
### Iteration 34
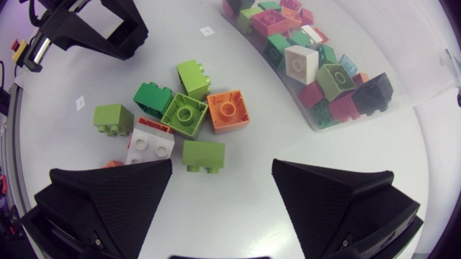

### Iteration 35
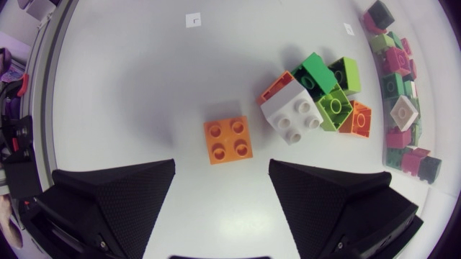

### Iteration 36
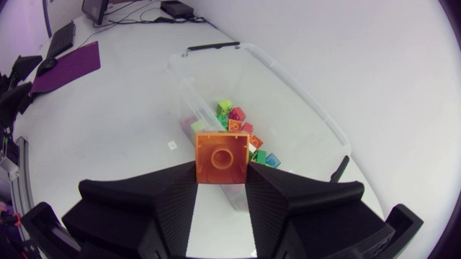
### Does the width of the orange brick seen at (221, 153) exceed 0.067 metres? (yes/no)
no

